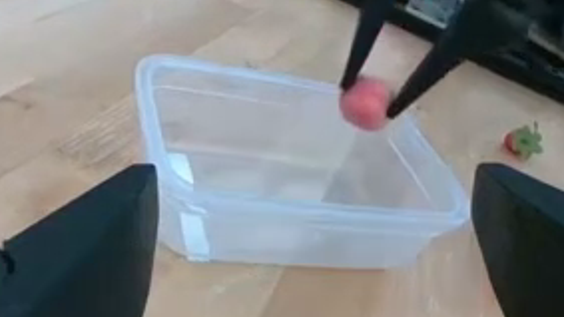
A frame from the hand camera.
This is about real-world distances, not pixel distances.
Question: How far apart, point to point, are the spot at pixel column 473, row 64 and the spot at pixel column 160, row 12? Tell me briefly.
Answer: Straight line: 360 millimeters.

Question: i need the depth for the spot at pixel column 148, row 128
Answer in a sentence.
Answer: The spot at pixel column 148, row 128 sits about 296 millimeters away.

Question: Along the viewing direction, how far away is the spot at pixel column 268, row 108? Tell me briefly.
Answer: Roughly 392 millimeters.

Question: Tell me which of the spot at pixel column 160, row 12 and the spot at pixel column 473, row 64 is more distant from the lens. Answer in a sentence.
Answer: The spot at pixel column 473, row 64 sits farther back.

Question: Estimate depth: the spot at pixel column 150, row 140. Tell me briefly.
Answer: Close to 290 millimeters.

